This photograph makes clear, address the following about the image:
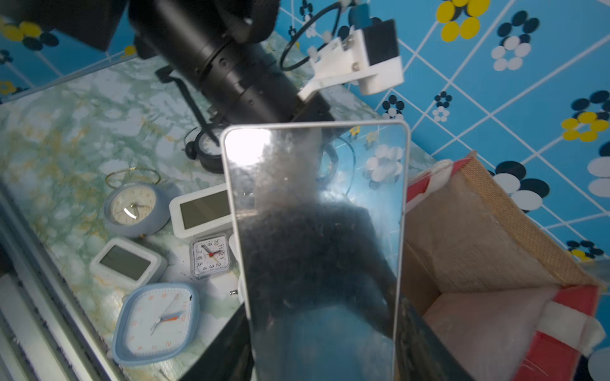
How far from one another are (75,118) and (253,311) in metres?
0.614

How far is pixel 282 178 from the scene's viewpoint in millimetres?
73

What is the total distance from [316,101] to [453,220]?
0.859 ft

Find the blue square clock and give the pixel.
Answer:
(158, 323)

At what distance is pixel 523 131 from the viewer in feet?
1.444

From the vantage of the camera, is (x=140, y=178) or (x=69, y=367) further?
(x=140, y=178)

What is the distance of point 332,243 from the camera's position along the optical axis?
0.255 feet

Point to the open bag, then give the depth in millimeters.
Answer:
(478, 237), 286 millimeters

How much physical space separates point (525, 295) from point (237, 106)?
380 mm

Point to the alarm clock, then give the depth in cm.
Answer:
(316, 230), 7.7 cm

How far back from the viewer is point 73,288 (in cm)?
31.7

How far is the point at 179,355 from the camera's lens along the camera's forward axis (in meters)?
0.310

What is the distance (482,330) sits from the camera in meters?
0.263

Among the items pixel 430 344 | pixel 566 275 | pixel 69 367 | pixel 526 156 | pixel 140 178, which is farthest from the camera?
pixel 526 156

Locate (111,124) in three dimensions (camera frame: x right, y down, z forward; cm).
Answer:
(-42.8, -12.2, 44.5)

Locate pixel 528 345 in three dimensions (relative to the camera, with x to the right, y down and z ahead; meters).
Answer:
(0.212, 0.148, 0.211)

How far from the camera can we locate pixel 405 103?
56.1cm

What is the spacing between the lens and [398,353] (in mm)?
84

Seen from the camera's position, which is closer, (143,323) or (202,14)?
(202,14)

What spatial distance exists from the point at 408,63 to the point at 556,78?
0.860 ft
